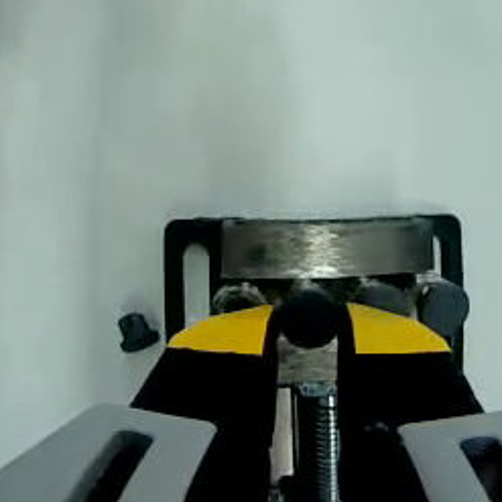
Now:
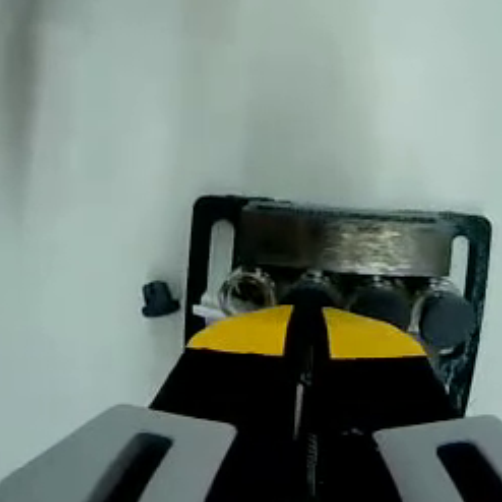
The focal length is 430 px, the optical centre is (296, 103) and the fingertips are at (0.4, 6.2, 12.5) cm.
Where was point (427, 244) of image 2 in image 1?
[409, 242]
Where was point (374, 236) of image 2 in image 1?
[357, 238]
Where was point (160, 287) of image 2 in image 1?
[137, 319]
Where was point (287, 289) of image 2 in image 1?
[280, 299]
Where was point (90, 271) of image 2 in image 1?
[58, 308]
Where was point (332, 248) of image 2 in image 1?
[316, 254]
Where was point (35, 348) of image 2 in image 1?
[7, 395]
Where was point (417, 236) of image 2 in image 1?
[398, 235]
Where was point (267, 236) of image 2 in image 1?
[252, 248]
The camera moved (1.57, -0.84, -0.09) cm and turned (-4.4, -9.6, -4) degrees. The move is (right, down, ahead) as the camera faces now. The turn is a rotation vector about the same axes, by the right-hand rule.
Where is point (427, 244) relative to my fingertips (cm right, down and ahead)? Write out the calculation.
Match in image 1: (409, 242)
Lens distortion: large, but it has little effect on this depth
Corrected for the turn = (409, 242) rotated by (4.4, 9.6, 4) degrees = (477, 224)
Parallax in x = 477 - 427 = 50 px
Pixels from centre = 477 - 296 = 181 px
Depth = (focal length · move right - pixels from centre · move ahead) / parallax = (430 · 1.57 - 181 · (-0.09)) / 50 = (675.1 - (-16.29)) / 50 = 691.39 / 50 = 13.8 cm
Right of the camera ≈ 4.5 cm
Down from the camera ≈ 4.9 cm
From the fingertips = (right, down, depth) - fingertips = (4.5, 4.9, 13.8) - (0.4, 6.2, 12.5) = (4.1, -1.3, 1.3) cm
Between the fingers? maybe
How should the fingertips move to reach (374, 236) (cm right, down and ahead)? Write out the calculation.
Match in image 1: (357, 238)
Lens distortion: small
Corrected for the turn = (357, 238) rotated by (4.4, 9.6, 4) degrees = (422, 213)
Parallax in x = 422 - 374 = 48 px
Pixels from centre = 422 - 296 = 126 px
Depth = (focal length · move right - pixels from centre · move ahead) / parallax = (430 · 1.57 - 126 · (-0.09)) / 48 = (675.1 - (-11.34)) / 48 = 686.44 / 48 = 14.3 cm
Right of the camera ≈ 2.7 cm
Down from the camera ≈ 4.7 cm
From the fingertips = (right, down, depth) - fingertips = (2.7, 4.7, 14.3) - (0.4, 6.2, 12.5) = (2.3, -1.5, 1.8) cm
Between the fingers? no
